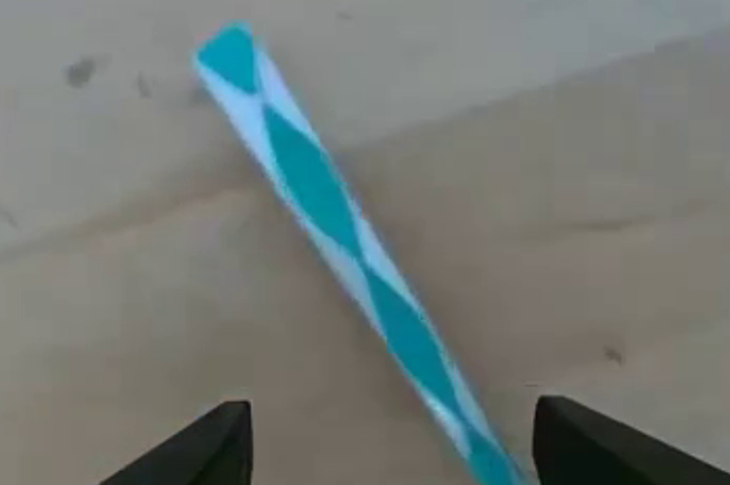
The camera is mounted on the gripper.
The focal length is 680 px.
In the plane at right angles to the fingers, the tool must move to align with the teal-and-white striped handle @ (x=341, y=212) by 7mm to the left and 30mm up.
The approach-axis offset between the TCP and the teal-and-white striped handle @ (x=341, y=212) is 19mm.
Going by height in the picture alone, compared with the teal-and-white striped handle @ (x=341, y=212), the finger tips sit lower.
